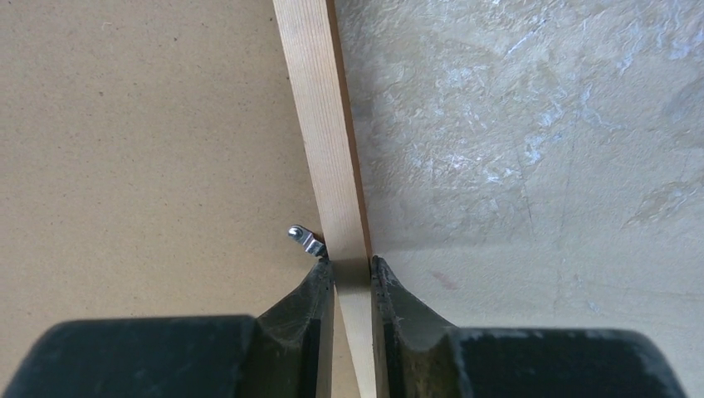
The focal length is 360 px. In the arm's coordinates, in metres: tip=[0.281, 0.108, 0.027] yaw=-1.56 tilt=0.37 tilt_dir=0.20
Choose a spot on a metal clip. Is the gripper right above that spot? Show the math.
Metal clip: at (304, 239)
Going straight down, the gripper lands at: (354, 267)
Offset right in the image ~ -0.022 m
Offset up in the image ~ 0.007 m
Image right, in the arm's axes = (cos(yaw), sin(yaw)) = (cos(-1.56), sin(-1.56)) = (0.011, -1.000)
Image up, in the arm's axes = (-sin(yaw), cos(yaw)) = (1.000, 0.011)
Move = offset right * image right + offset up * image up = -0.022 * (0.011, -1.000) + 0.007 * (1.000, 0.011) = (0.007, 0.022) m
New position = tip + move = (0.281, 0.108) + (0.007, 0.022) = (0.288, 0.130) m
Length of the move = sqrt(0.007**2 + 0.022**2) = 0.023 m
Lined up (within 0.02 m)? 0.023 >= 0.02, so no
